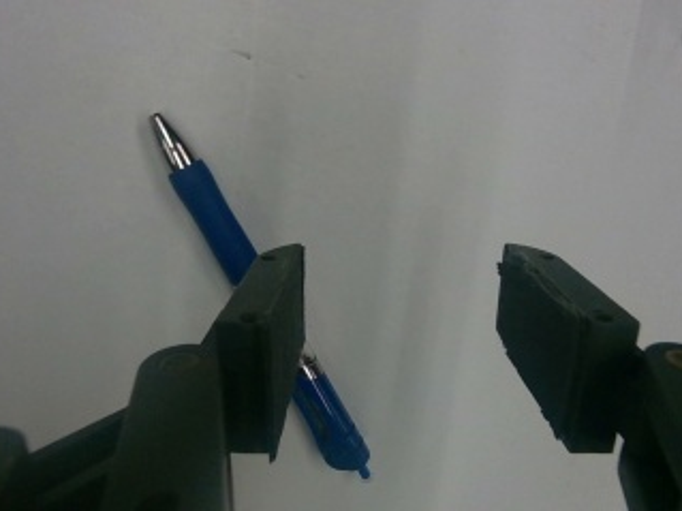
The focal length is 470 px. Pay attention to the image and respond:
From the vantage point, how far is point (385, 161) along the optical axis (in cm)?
16.9

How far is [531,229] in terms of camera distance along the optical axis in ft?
0.662

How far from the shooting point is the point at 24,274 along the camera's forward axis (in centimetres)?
13.2

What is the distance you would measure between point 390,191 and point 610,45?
0.422ft

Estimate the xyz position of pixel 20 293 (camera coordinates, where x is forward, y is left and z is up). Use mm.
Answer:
(133, 90, -11)

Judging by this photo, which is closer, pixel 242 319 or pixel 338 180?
pixel 242 319

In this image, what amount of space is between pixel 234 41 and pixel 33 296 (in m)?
0.094

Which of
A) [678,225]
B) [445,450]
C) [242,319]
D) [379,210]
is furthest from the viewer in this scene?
[678,225]

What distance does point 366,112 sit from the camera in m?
0.162

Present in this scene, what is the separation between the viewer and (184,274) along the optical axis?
0.485 feet

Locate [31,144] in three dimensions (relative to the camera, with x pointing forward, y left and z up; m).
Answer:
(0.127, 0.083, 0.030)

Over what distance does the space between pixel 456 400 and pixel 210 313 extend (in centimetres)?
11.4

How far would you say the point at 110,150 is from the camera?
134mm

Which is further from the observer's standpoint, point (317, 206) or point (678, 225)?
point (678, 225)

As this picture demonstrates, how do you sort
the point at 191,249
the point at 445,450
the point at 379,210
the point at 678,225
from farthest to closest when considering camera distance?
1. the point at 678,225
2. the point at 445,450
3. the point at 379,210
4. the point at 191,249

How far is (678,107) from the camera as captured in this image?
0.226 metres

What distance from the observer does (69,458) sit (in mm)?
62

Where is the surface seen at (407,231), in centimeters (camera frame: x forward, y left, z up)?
(17.7, -2.6, 0.9)

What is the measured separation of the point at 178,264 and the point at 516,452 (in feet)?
0.594

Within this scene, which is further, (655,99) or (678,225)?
(678,225)

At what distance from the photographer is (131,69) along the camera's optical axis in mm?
133

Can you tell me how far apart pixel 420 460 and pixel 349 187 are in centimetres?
12.2

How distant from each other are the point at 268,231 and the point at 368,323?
53 mm
